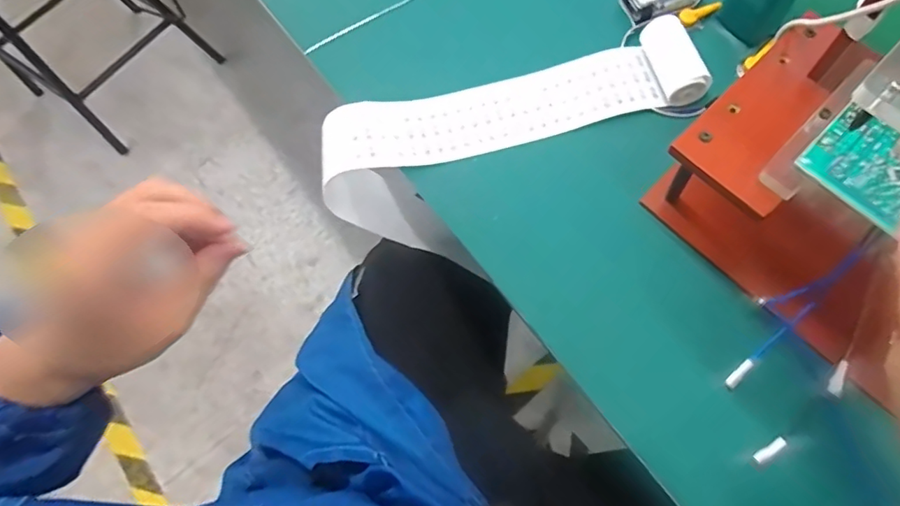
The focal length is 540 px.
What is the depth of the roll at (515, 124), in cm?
49.6
